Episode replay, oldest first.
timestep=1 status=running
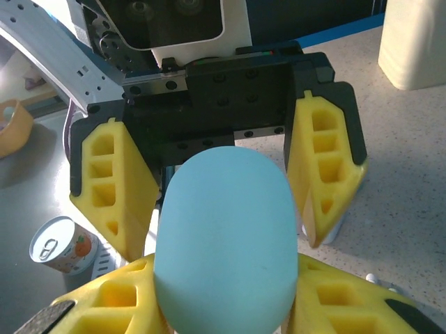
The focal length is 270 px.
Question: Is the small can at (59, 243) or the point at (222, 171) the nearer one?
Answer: The point at (222, 171)

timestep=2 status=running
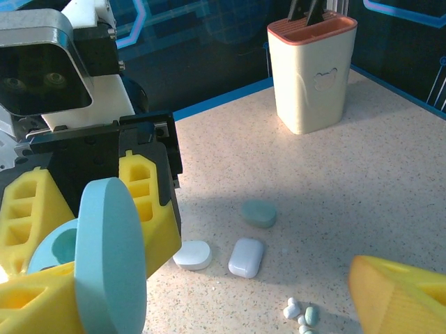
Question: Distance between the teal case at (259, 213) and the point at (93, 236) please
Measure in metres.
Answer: 0.380 meters

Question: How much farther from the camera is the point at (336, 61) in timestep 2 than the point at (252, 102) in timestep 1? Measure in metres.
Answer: 0.339 meters

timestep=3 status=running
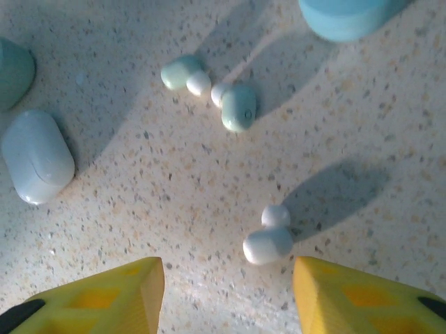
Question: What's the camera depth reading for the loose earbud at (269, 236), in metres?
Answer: 0.120 meters

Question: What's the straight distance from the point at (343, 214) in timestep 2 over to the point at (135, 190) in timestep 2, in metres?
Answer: 0.395 meters

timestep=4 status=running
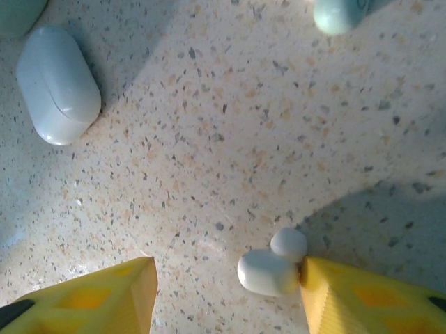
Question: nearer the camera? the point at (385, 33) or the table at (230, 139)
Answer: The point at (385, 33)

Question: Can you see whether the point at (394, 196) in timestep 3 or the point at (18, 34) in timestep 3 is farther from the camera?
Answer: The point at (18, 34) in timestep 3

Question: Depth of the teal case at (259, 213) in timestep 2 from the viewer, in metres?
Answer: 0.444 meters

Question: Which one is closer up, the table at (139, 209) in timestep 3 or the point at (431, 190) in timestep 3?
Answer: The point at (431, 190) in timestep 3

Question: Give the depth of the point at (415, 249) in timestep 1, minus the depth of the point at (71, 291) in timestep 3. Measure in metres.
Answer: 0.267 meters

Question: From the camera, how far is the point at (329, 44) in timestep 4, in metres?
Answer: 0.090 meters

